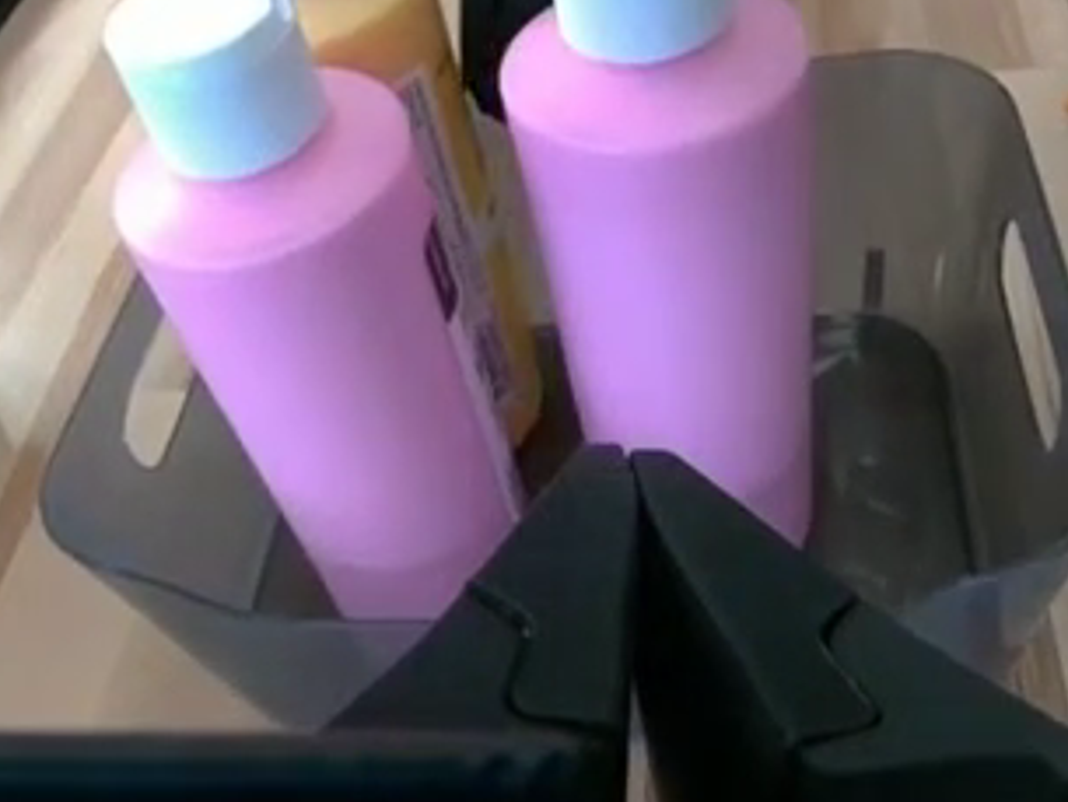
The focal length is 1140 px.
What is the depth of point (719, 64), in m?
0.168
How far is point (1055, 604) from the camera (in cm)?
24.8
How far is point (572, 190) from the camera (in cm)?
17.5
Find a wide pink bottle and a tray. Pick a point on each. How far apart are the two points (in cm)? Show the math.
Wide pink bottle: at (656, 71), depth ≈ 16.8 cm
Tray: at (968, 457), depth ≈ 27.7 cm
Difference in the image plane ≈ 11.3 cm
Depth difference = 27.7 - 16.8 = 10.9 cm
Distance = sqrt(difference in the image plane^2 + depth difference^2) = sqrt(11.3^2 + 10.9^2) = 15.7 cm
